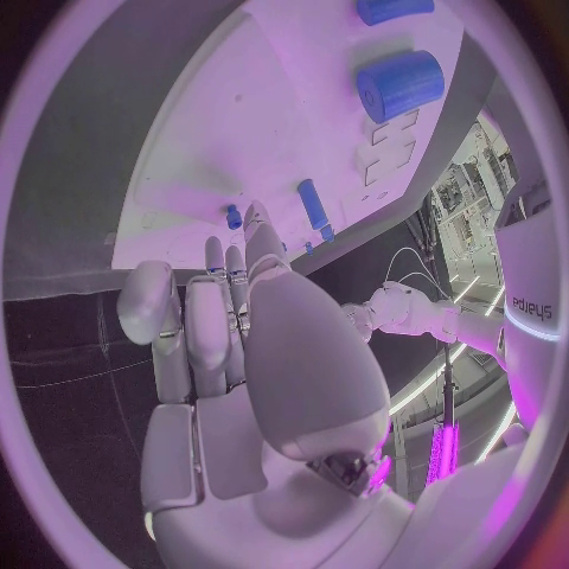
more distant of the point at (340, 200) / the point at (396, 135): point at (340, 200)
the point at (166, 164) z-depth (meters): 0.08
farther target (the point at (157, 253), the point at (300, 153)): point at (157, 253)
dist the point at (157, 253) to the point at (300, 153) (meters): 0.18
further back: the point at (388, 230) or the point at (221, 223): point at (388, 230)
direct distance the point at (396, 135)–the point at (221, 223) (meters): 0.20
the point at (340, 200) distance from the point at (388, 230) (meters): 0.62
